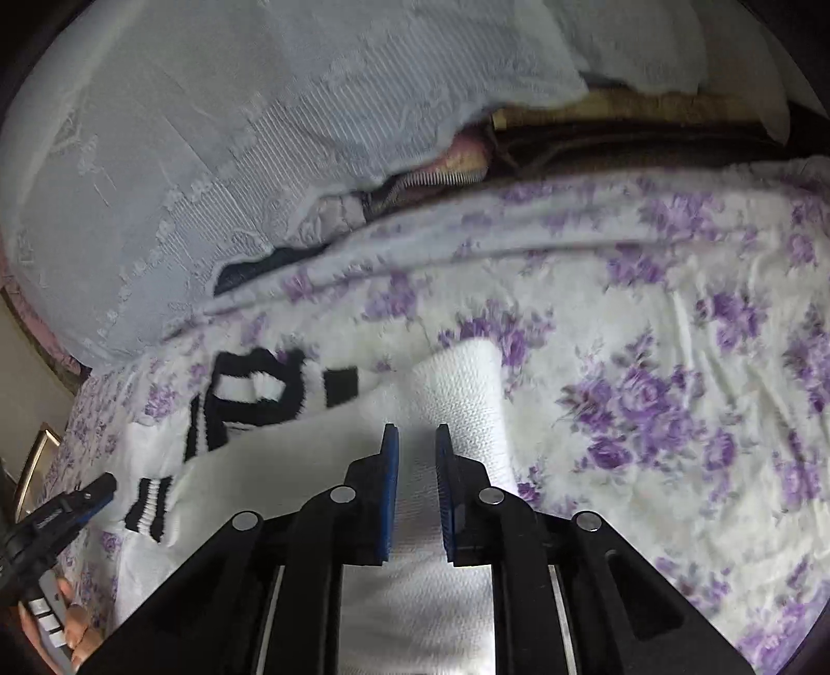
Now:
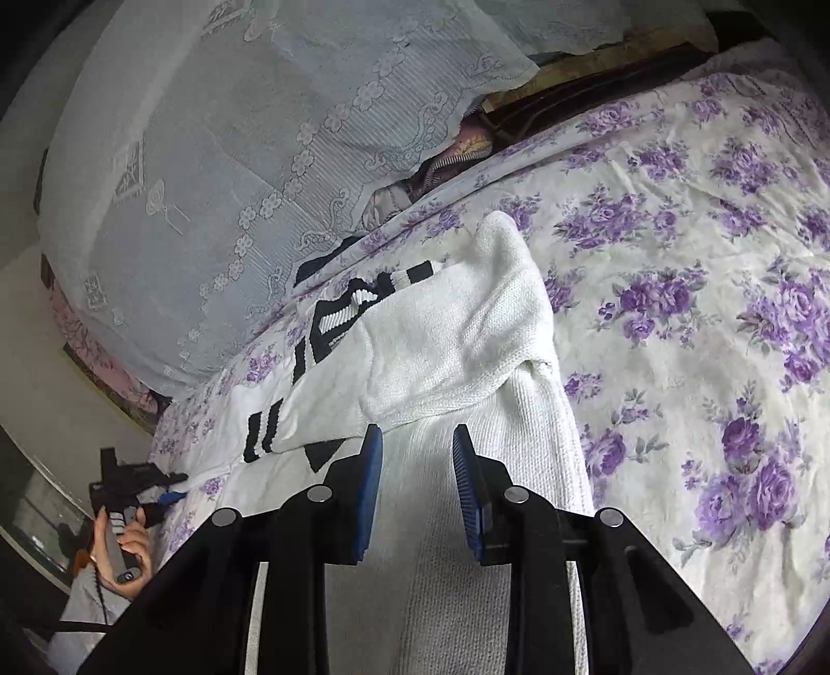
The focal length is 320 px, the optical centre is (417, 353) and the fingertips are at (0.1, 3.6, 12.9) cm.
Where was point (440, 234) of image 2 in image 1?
[383, 320]
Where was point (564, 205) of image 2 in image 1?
[587, 354]
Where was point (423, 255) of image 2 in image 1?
[353, 346]
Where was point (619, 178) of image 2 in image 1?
[678, 331]
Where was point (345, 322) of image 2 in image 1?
[243, 405]
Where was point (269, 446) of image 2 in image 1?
[158, 537]
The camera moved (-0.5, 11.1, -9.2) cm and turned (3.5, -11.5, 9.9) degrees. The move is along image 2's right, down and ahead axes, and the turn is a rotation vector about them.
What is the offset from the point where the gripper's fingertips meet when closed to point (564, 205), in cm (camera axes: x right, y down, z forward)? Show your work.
Match in image 1: (587, 354)
Lens distortion: too large to triangulate
Estimated depth ≈ 22.0 cm
Right of the camera ≈ 11.9 cm
Down from the camera ≈ -12.0 cm
From the fingertips = (right, down, depth) - fingertips = (11.9, -12.0, 22.0) - (0.1, 3.6, 12.9) = (11.8, -15.6, 9.1) cm
Would the fingertips close on that exact spot? no
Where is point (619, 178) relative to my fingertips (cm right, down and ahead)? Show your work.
Match in image 1: (678, 331)
Lens distortion: large, but it has little effect on this depth
Without the rotation = (678, 331) rotated by (-3.5, 11.5, -9.9) degrees = (796, 288)
Parallax in x = 796 - 619 = 177 px
Pixels from centre = 796 - 417 = 379 px
Depth = (focal length × move right - pixels from centre × move ahead) / parallax = (320 × (-0.5) - 379 × (-9.2)) / 177 = (-160 - (-3486.8)) / 177 = 3326.8 / 177 = 18.8 cm
Right of the camera ≈ 16.0 cm
Down from the camera ≈ -13.9 cm
From the fingertips = (right, down, depth) - fingertips = (16.0, -13.9, 18.8) - (0.1, 3.6, 12.9) = (15.9, -17.5, 5.9) cm
Would the fingertips close on that exact spot? no
